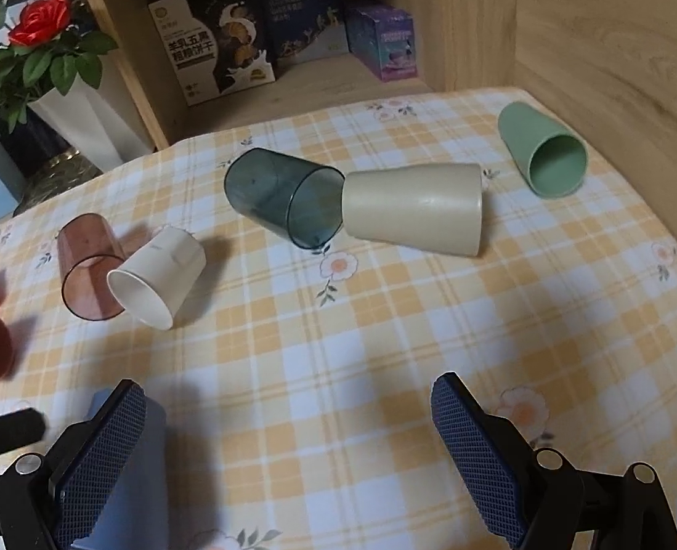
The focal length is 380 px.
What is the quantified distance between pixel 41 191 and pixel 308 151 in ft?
1.736

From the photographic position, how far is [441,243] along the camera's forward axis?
28.2cm

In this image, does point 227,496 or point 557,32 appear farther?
point 557,32

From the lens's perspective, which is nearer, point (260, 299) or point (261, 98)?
point (260, 299)

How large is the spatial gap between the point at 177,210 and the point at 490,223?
1.049ft

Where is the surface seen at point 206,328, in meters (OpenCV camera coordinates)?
(-0.102, 0.042, 0.283)

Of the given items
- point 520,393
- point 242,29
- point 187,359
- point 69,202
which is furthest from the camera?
point 242,29

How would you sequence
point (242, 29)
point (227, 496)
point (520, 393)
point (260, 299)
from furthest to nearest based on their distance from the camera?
point (242, 29) > point (260, 299) > point (520, 393) > point (227, 496)

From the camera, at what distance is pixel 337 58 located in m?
0.674

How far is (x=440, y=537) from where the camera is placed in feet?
0.568

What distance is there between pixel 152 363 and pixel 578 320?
1.089 ft

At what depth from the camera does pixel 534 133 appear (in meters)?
0.308

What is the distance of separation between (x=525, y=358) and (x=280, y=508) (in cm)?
18.7

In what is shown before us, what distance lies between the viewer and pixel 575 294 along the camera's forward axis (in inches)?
10.40

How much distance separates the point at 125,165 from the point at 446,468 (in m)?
0.530

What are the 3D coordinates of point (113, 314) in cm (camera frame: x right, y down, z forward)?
(-20.0, 3.5, 29.8)

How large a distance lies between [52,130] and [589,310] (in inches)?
36.57

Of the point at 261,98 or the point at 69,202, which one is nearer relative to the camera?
the point at 69,202

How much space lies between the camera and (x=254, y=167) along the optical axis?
0.304 metres

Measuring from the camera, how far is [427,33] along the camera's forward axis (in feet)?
1.575

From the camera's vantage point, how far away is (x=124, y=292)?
0.277m

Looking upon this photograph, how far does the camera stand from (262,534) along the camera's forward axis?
0.602ft

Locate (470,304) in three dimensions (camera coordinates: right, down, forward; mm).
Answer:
(99, 21, 271)
